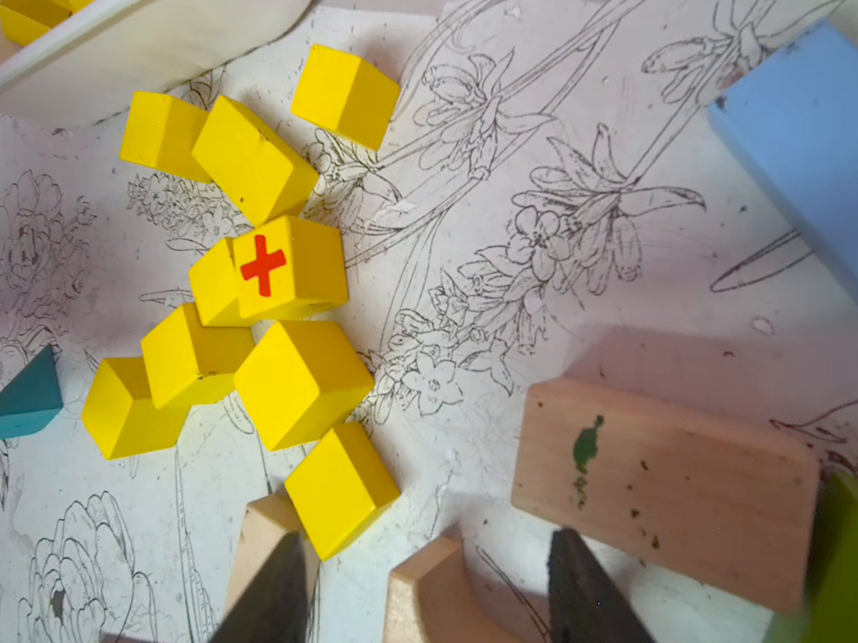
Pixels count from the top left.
If a hand at the photo's centre reaches for the red cross, does it go right or left?
Answer: left
Held up as a printed transparency and seen from its reverse side, which side of the red cross would the tan arch block @ (466, 637) be on, left or right?
Answer: left
